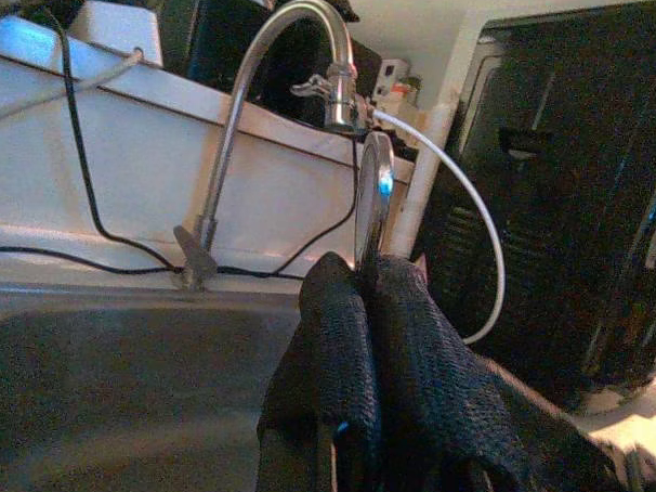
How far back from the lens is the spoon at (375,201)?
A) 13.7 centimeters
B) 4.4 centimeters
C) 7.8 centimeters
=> C)
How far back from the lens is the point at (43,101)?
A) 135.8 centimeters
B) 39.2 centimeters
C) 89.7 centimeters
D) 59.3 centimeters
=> B)
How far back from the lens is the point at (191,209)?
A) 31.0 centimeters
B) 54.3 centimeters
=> B)
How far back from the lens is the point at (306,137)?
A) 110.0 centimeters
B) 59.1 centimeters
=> B)
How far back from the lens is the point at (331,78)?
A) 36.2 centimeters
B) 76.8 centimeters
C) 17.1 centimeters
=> A)
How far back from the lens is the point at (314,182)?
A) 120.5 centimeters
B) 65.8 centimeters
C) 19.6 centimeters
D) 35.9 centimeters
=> B)
